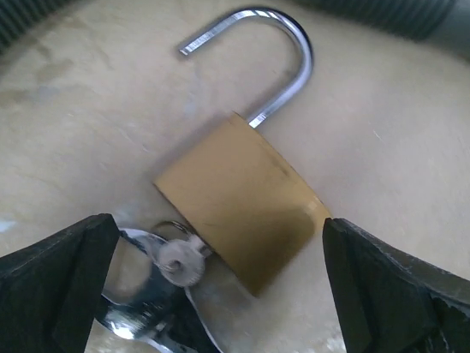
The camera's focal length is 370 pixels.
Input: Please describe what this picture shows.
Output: An open brass padlock with a silver shackle lies on a pale surface between two black gripper fingers, with shiny metal pieces at its lower end.
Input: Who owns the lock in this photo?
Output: The photo can't show who owns it.
Input: In this image, how far are the gripper's fingertips from the point near (180, 259)? Report lengths in meters. Reply in plain English.
Output: My estimate: 0.028 meters.
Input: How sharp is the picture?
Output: Slightly soft and grainy
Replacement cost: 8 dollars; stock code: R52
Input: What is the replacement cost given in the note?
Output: 8 dollars
Input: Which way is the brass padlock near (241, 209) from the fingertips, left or right, and how far? Report lengths in meters. Reply in plain English.
Output: 0.010 meters right, approximately.
